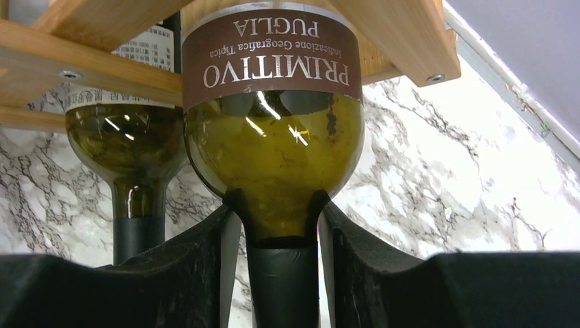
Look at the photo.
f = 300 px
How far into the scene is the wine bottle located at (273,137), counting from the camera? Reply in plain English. The depth of the wine bottle located at (273,137) is 105 mm.
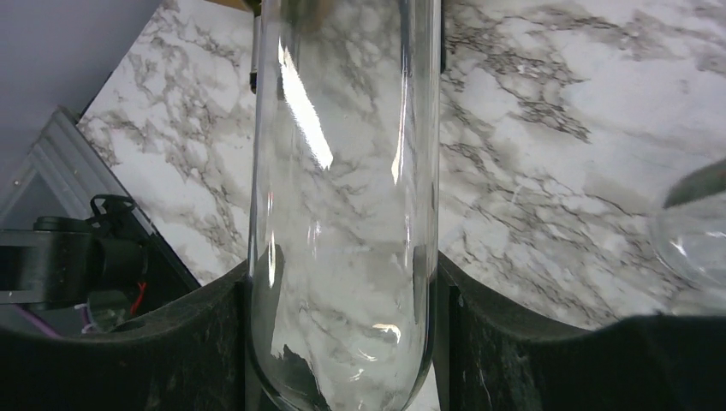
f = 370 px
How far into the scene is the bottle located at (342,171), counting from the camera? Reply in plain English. The depth of the bottle located at (342,171) is 97 mm.
